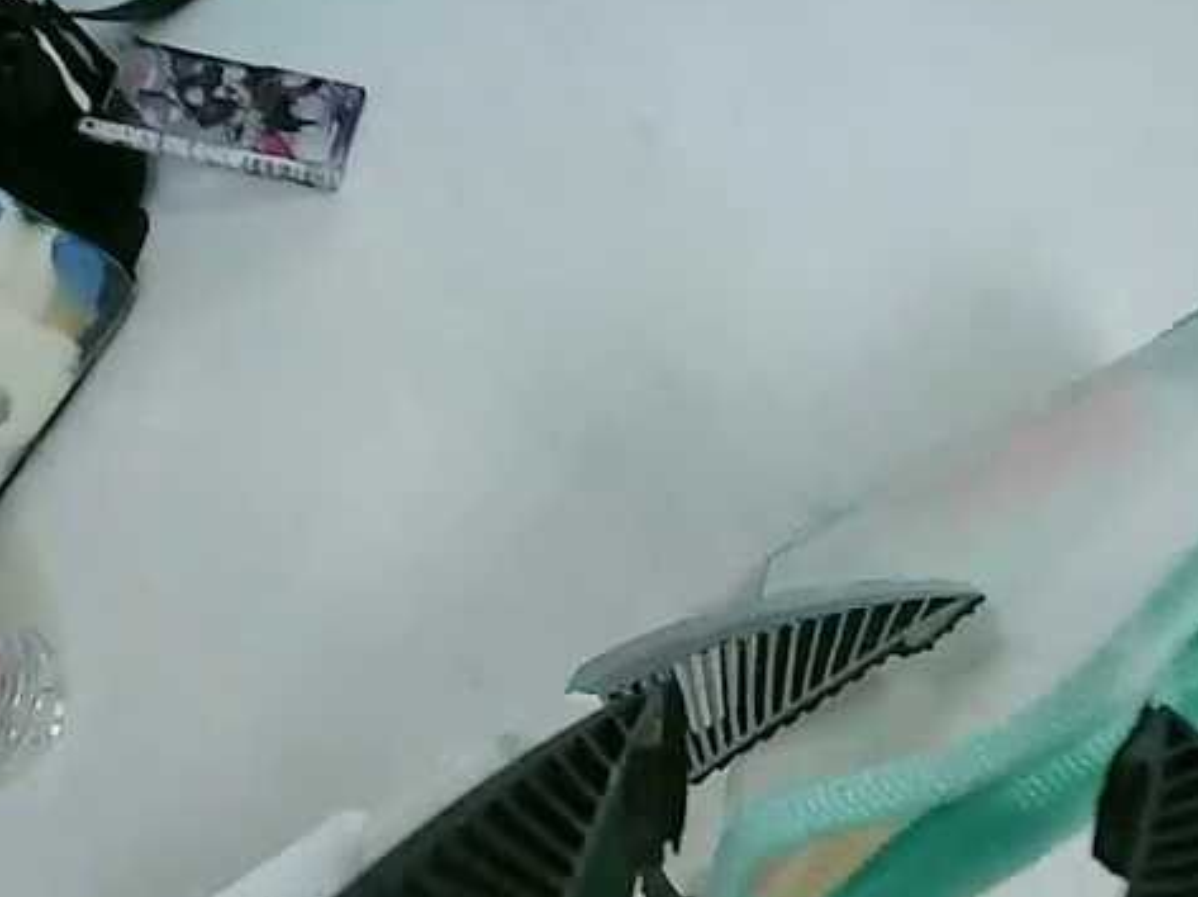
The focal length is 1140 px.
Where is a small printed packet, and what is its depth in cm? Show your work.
Pixel: (257, 120)
Edges: (113, 88), (353, 139)
Size in pixels = √((353 - 113)² + (139 - 88)²) = 245 px
Real size ≈ 9.6 cm
Depth = focal length · real size / size in pixels = 1140 · 9.6 / 245 = 44.7 cm
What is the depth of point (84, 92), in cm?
44.1
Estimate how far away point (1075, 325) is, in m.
0.365
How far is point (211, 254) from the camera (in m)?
0.462
